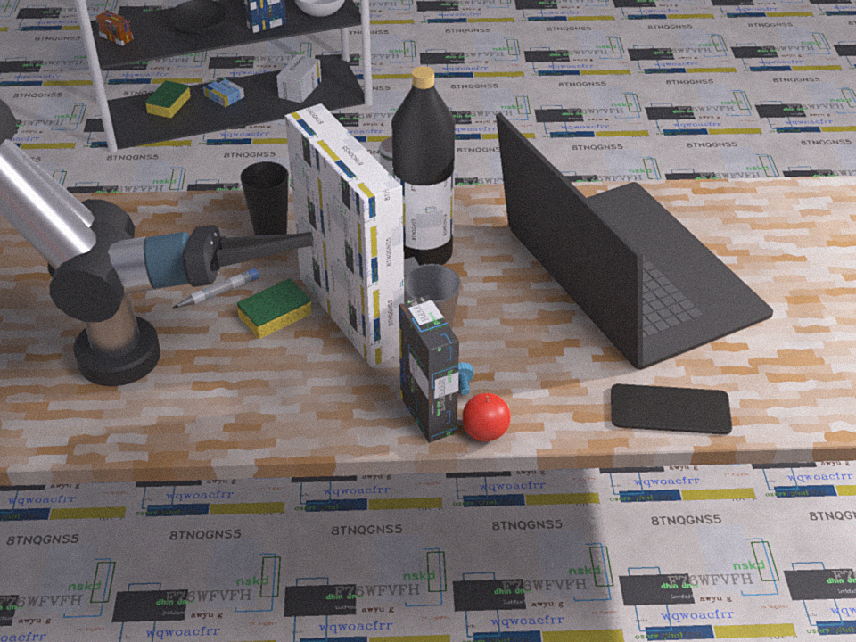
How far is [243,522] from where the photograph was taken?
89.65 inches

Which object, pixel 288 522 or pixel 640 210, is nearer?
pixel 640 210

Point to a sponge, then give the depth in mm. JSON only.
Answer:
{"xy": [274, 308], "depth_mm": 1695}

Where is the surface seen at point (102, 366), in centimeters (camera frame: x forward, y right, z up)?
(160.5, -43.1, -6.0)

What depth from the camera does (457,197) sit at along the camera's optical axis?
1926 mm

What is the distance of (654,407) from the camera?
158.8 cm

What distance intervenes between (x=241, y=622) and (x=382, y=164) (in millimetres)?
863

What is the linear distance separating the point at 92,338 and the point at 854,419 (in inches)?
39.65

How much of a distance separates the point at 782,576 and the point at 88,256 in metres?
1.390

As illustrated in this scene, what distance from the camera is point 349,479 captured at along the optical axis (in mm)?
2352

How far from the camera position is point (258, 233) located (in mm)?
1837

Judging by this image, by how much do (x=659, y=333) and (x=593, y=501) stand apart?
2.325ft

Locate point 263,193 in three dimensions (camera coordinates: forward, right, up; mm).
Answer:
(1768, -240, 185)

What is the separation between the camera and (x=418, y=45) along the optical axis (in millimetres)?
3519

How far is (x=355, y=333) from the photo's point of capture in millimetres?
1659

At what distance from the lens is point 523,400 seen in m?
1.608

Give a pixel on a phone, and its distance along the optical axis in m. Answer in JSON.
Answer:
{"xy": [670, 408], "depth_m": 1.587}

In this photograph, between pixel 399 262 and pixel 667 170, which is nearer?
pixel 399 262

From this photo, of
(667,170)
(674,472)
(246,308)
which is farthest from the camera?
(667,170)
